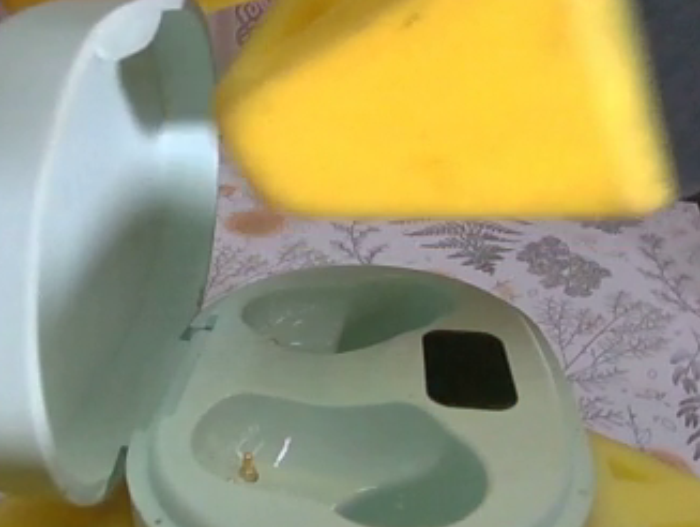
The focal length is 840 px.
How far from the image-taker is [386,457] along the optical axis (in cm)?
7.2

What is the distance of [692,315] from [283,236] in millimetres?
257

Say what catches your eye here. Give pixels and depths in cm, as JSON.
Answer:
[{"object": "mint-green charging case", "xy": [367, 489], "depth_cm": 7.1}]

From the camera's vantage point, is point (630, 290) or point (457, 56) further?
point (630, 290)

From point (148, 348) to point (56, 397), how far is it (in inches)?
0.76

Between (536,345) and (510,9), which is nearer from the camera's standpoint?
(510,9)

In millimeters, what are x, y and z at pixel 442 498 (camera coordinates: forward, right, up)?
(69, 7, -19)

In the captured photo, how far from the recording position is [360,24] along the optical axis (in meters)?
0.065

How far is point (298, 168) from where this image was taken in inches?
2.98

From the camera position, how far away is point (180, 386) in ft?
0.247

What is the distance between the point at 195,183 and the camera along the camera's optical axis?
0.321 feet

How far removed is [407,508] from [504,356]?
0.062ft

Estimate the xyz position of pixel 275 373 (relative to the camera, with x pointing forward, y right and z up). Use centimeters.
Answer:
(7.8, -0.7, -1.0)

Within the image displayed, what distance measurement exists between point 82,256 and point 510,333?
4.3 cm

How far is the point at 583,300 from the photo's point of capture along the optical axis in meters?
0.502

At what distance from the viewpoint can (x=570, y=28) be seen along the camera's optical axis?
0.203ft

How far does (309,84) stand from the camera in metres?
0.069

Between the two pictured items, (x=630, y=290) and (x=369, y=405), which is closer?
(x=369, y=405)
